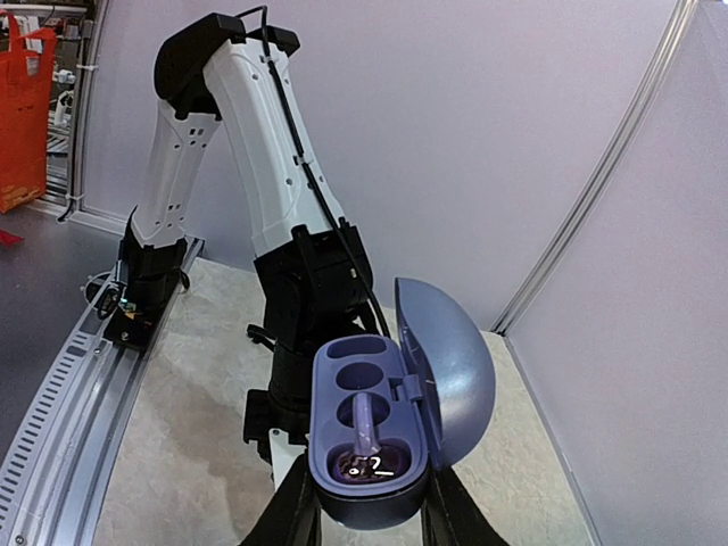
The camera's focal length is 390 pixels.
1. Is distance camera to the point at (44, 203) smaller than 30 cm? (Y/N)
N
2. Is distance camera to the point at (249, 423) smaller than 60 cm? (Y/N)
Y
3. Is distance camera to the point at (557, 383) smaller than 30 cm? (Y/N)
N
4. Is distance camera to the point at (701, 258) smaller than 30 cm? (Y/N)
N
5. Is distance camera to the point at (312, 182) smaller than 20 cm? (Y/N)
N
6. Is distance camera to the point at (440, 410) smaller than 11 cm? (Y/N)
Y
